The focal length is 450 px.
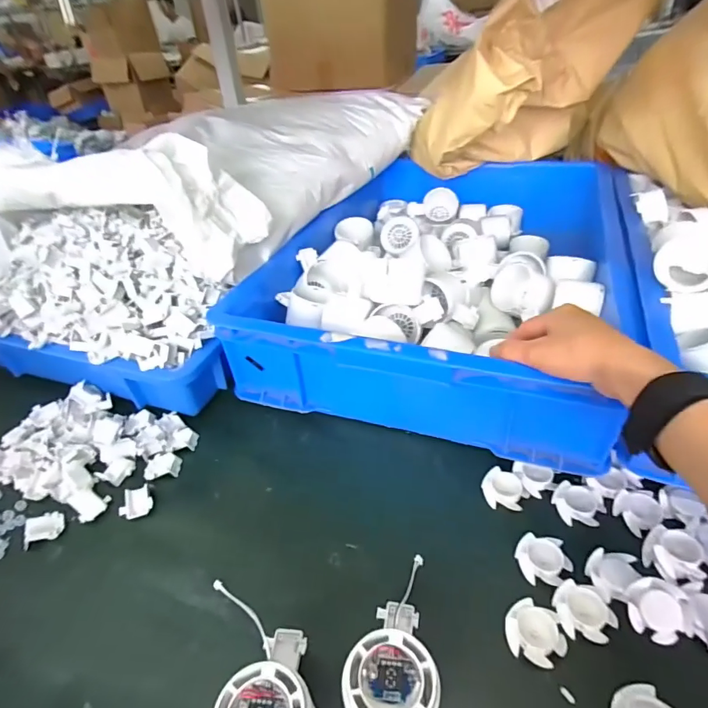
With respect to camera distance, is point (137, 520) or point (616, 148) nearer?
point (137, 520)

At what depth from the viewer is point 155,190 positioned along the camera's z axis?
46.1 centimetres

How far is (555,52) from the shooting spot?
68.6 cm

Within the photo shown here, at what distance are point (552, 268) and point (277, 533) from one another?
1.452ft

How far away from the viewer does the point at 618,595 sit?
33.9 cm

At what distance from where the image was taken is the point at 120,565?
0.391 metres

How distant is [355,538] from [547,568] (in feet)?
0.521

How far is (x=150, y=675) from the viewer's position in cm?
32.7

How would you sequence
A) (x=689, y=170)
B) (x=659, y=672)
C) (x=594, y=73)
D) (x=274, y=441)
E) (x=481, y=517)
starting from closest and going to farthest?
(x=659, y=672) → (x=481, y=517) → (x=274, y=441) → (x=689, y=170) → (x=594, y=73)

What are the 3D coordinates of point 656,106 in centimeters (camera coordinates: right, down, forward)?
(41.7, -34.2, 62.3)

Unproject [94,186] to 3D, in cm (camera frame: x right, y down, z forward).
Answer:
(-27.3, -17.6, 47.5)

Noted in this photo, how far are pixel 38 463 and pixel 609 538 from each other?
0.558m

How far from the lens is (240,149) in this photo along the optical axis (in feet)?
2.010

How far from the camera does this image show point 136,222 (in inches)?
22.04

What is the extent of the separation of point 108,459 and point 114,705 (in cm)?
22.8

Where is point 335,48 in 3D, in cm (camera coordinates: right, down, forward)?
(-6.0, -97.1, 143.6)

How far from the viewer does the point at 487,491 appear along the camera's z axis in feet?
1.368

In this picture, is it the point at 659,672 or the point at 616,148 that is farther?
the point at 616,148

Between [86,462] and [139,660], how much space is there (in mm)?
217

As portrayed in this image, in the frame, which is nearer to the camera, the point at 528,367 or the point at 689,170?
the point at 528,367

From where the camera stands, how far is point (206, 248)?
48.1cm

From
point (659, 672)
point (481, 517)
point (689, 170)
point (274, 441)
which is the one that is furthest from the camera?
point (689, 170)

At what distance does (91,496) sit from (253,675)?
0.848 ft
